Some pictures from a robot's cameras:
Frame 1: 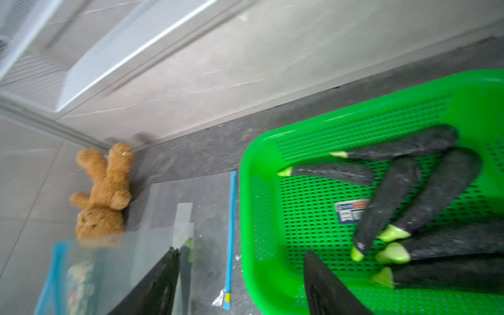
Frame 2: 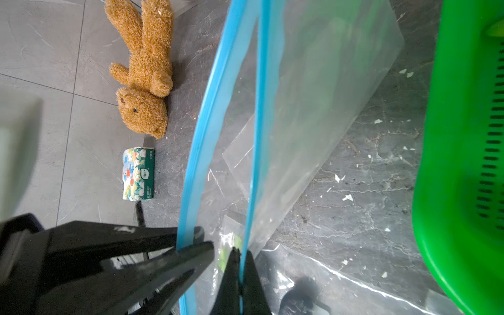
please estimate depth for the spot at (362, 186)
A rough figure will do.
208 mm.
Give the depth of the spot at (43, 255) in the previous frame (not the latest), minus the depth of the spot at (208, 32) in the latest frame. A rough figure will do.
162 mm.
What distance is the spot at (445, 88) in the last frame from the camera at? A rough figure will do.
105 mm.
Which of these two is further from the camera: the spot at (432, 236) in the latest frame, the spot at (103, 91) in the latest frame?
The spot at (103, 91) in the latest frame.
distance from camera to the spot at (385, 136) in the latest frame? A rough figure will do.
197 mm.
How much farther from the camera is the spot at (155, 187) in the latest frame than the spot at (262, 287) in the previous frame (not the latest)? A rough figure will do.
266 mm.
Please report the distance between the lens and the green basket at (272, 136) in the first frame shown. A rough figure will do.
316 mm.
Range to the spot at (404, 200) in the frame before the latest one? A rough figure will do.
270 mm.
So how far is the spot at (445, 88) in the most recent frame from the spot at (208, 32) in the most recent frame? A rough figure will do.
428 mm.
